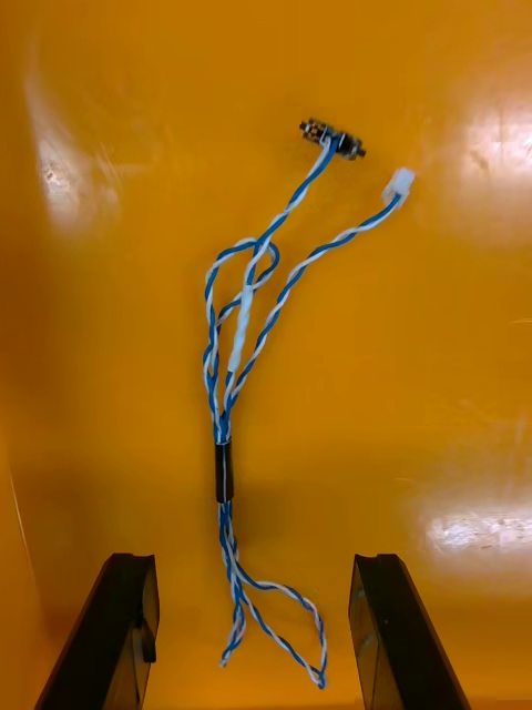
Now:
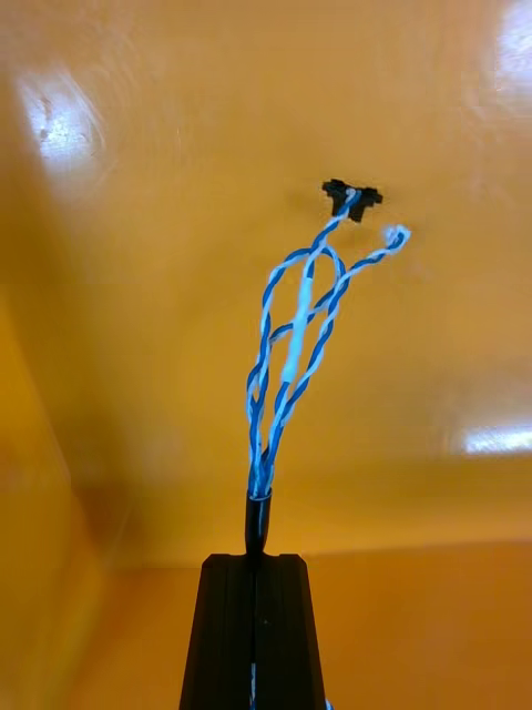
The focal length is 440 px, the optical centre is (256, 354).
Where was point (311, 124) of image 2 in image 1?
[379, 252]
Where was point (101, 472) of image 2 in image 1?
[80, 609]
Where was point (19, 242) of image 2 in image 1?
[21, 344]
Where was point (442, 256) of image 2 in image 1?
[504, 400]
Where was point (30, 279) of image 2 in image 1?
[28, 386]
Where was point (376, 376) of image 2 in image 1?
[417, 521]
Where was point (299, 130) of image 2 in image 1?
[365, 256]
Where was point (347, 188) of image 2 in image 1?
moved
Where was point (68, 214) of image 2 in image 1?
[85, 319]
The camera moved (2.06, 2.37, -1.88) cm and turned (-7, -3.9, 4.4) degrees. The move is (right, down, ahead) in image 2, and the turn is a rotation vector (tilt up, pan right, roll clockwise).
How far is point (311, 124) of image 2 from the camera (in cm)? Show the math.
Match in image 1: (379, 252)
Lens distortion: small
Without the rotation = (379, 252) rotated by (7, 3.9, -4.4) degrees = (407, 179)
Disparity in x = 407 - 311 = 96 px
Pixels from centre = 407 - 256 = 151 px
Depth = (focal length * move right - pixels from centre * move ahead) / disparity = (440 * 2.06 - 151 * (-1.88)) / 96 = (906.4 - (-283.88)) / 96 = 1190.28 / 96 = 12.4 cm
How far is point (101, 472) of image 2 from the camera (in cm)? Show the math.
Match in image 1: (80, 609)
Lens distortion: small
Without the rotation = (80, 609) rotated by (7, 3.9, -4.4) degrees = (140, 547)
Disparity in y = 547 - 472 = 75 px
Pixels from centre = 547 - 354 = 193 px
Depth = (focal length * move down - pixels from centre * move ahead) / disparity = (440 * 2.37 - 193 * (-1.88)) / 75 = (1042.8 - (-362.84)) / 75 = 1405.64 / 75 = 18.7 cm
